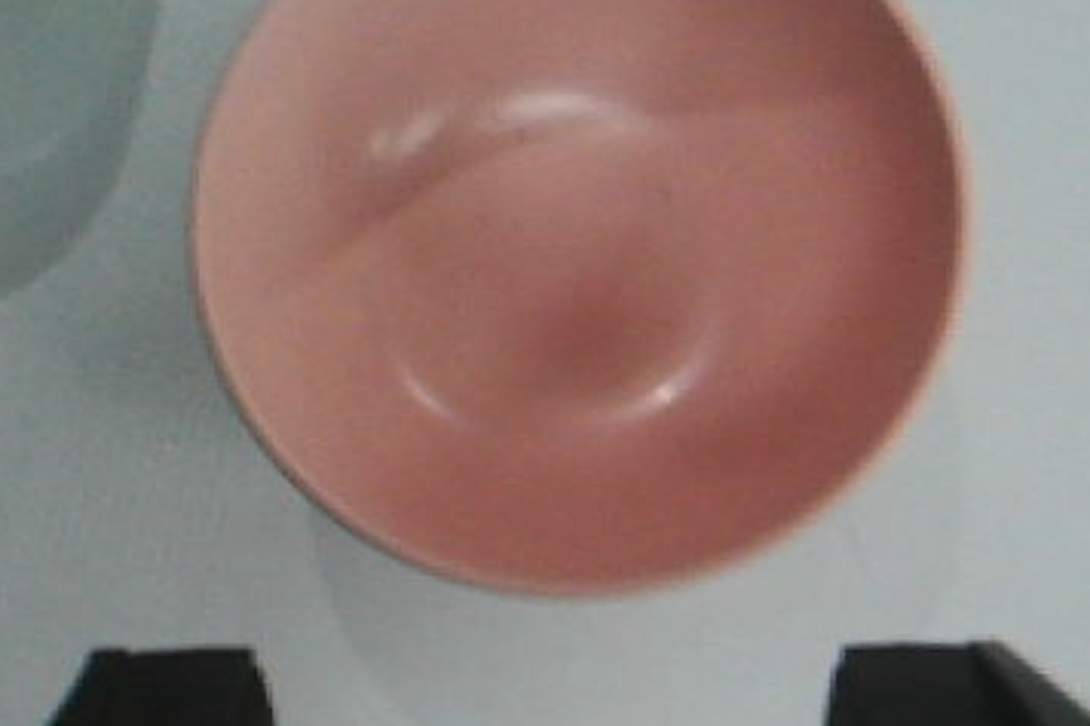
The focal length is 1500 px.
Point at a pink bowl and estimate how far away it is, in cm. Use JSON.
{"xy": [574, 212], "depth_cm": 30.6}
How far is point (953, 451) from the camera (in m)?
0.32
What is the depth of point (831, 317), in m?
0.28
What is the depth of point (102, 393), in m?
0.32
